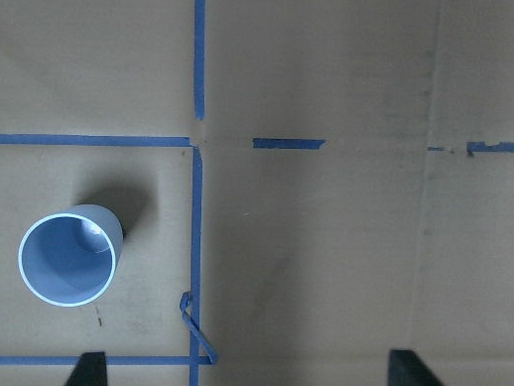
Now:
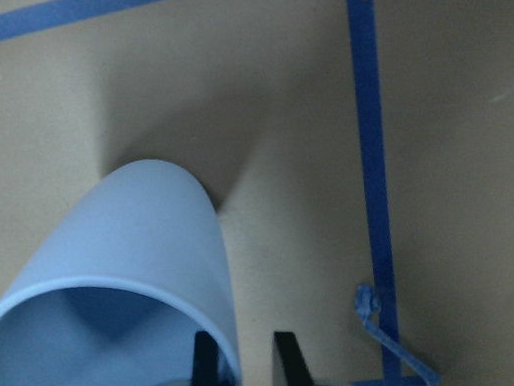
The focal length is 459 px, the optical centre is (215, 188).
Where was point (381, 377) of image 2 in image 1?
[188, 355]
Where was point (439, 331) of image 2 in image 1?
[218, 329]
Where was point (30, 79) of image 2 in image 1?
[56, 162]
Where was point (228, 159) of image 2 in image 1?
[134, 217]
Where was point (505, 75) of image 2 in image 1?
[249, 205]
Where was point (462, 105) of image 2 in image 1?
[233, 214]
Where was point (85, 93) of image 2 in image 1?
[78, 174]
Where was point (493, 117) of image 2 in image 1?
[244, 221]
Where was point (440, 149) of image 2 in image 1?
[223, 231]
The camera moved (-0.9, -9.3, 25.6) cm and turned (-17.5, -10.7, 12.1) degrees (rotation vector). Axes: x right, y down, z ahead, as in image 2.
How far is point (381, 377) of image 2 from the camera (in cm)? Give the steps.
In image 1: (188, 355)
Lens distortion: small
With the camera's turn undone = (188, 355) rotated by (17.5, 10.7, -12.1) degrees = (293, 203)
Shift in y = 203 − 377 = -174 px
Pixels from centre = 203 − 188 = 15 px
Depth = (focal length × move down − pixels from centre × move ahead) ÷ shift = (459 × (-9.3) − 15 × 25.6) ÷ (-174) = (-4268.7 − 384) ÷ (-174) = -4652.7 ÷ (-174) = 26.7 cm
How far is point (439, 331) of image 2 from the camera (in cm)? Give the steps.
In image 1: (218, 329)
Lens distortion: small
With the camera's turn undone = (218, 329) rotated by (17.5, 10.7, -12.1) degrees = (317, 174)
Shift in y = 174 − 331 = -157 px
Pixels from centre = 174 − 188 = -14 px
Depth = (focal length × move down − pixels from centre × move ahead) ÷ shift = (459 × (-9.3) − (-14) × 25.6) ÷ (-157) = (-4268.7 − (-358.4)) ÷ (-157) = -3910.3 ÷ (-157) = 24.9 cm
